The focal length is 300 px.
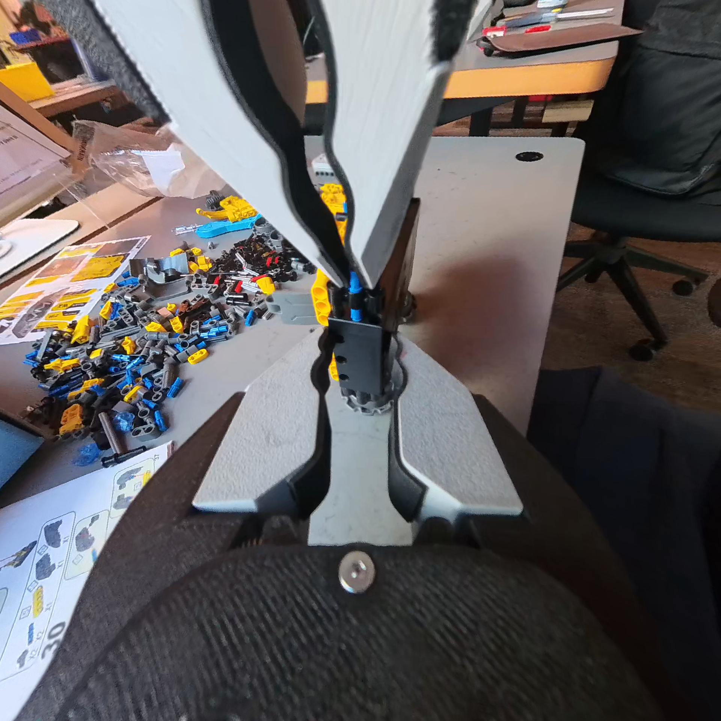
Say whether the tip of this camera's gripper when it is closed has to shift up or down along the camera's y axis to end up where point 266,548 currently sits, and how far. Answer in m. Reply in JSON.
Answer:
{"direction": "down", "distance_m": 0.048}

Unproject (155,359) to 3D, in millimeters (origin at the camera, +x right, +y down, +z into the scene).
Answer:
(-164, -1, 242)

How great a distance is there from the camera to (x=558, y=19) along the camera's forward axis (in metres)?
0.57

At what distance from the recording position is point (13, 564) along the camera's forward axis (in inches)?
6.55

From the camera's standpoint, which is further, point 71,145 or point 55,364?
point 71,145

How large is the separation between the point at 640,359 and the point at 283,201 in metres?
1.24

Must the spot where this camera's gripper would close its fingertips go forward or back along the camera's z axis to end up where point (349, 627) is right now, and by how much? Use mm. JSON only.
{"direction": "back", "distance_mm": 108}

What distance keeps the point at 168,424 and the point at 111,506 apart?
5.5 centimetres

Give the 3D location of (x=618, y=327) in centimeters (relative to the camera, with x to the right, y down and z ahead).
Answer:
(88.9, -11.4, 104.1)

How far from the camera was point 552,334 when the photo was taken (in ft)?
3.49

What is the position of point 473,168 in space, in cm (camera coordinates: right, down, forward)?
(15.6, -26.5, 41.7)

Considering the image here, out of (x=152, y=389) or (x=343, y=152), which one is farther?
(x=152, y=389)

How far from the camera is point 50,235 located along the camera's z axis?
447mm

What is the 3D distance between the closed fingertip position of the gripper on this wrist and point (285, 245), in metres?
0.21

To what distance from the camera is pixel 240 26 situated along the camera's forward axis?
0.06m

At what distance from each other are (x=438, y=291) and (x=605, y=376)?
205 millimetres

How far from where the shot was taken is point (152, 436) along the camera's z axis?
20.6 cm

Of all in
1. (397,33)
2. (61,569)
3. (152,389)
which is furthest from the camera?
(152,389)

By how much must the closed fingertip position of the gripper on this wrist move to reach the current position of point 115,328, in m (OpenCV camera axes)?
(-0.229, -0.015, 0.130)

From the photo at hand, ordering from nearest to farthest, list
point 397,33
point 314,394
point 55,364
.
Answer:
1. point 397,33
2. point 314,394
3. point 55,364

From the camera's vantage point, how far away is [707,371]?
35.60 inches

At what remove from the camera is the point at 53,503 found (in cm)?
18.7

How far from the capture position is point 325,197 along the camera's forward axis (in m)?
0.38

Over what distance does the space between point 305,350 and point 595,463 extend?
0.896ft

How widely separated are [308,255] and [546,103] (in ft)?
2.03

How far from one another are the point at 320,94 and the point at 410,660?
72.7 centimetres
